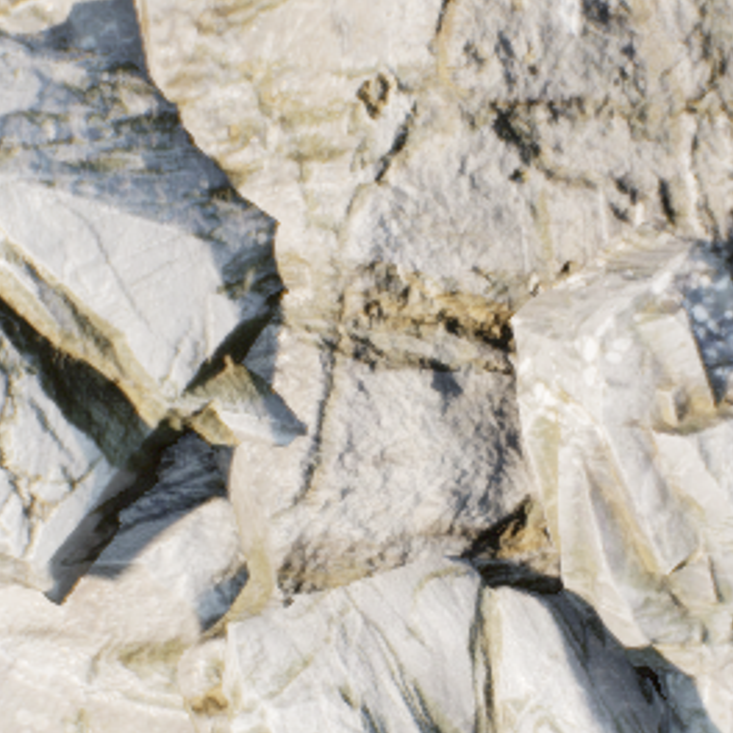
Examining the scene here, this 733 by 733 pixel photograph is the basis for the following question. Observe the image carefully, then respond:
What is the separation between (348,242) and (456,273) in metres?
1.21

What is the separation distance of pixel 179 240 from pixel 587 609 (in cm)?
592

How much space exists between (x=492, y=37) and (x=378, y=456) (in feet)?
15.0

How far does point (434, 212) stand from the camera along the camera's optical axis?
9815 mm

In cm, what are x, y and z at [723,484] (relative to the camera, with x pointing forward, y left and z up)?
(823, -343, -116)

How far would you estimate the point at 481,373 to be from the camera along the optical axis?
9813mm

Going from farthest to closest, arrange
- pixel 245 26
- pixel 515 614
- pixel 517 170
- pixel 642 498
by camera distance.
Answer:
pixel 245 26 > pixel 517 170 > pixel 515 614 > pixel 642 498

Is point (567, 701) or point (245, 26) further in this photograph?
point (245, 26)

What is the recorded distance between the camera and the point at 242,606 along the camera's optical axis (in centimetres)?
1003

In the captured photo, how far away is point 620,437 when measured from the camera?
331 inches

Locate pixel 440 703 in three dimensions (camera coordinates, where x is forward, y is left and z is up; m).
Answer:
(9.18, -0.81, -3.69)

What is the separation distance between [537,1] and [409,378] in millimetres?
4152

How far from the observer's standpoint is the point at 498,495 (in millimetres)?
9659

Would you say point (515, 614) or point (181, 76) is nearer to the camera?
point (515, 614)

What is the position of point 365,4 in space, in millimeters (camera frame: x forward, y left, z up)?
(10114, -34, 3732)

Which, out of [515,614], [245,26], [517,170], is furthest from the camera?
[245,26]

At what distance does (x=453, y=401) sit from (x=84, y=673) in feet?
17.6

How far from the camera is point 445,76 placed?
9.89m

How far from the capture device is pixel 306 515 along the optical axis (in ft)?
31.6

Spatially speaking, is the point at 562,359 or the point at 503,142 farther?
the point at 503,142

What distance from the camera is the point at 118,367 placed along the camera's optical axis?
9957mm

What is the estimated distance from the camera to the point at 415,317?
998 centimetres

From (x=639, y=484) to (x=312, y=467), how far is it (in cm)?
349
